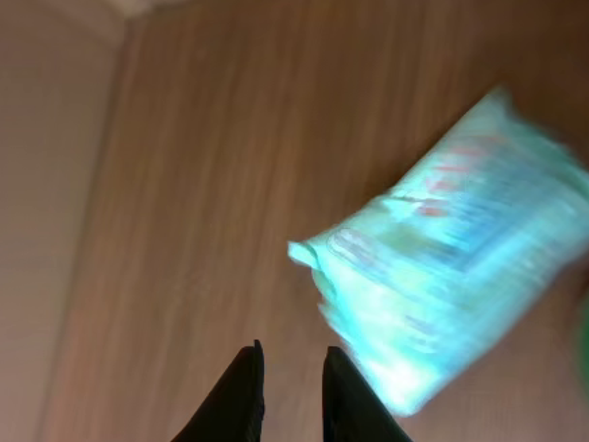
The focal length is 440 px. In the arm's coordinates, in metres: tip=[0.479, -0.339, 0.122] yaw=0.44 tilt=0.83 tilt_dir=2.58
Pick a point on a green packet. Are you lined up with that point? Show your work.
Green packet: pixel (436, 266)
Going straight down, the gripper lands at: (427, 340)
Error right in the image ≈ 0.006 m
Error up in the image ≈ 0.032 m
Image right, in the arm's axes = (cos(yaw), sin(yaw)) = (cos(0.44), sin(0.44)) = (0.905, 0.426)
Image up, in the arm's axes = (-sin(yaw), cos(yaw)) = (-0.426, 0.905)
Move = error right × image right + error up × image up = 0.006 × (0.905, 0.426) + 0.032 × (-0.426, 0.905) = (-0.008, 0.032) m
New position = tip + move = (0.479, -0.339) + (-0.008, 0.032) = (0.471, -0.307) m
Distance to move = √((-0.008)² + 0.032²) = 0.033 m
Lined up (within 0.02 m)? 0.033 ≥ 0.02, so no
